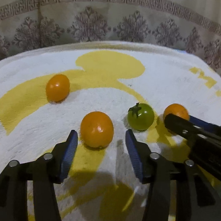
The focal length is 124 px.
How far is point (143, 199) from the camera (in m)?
0.092
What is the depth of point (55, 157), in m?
0.077
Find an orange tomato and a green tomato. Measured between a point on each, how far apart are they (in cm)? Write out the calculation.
Orange tomato: at (97, 129), depth ≈ 12.4 cm
Green tomato: at (141, 116), depth ≈ 13.8 cm
Offset in the image plane ≈ 5.2 cm
Depth offset = 13.8 - 12.4 = 1.4 cm
Total distance = √(offset in the image plane² + depth offset²) = √(5.2² + 1.4²) = 5.4 cm
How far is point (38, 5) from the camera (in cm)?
25.3
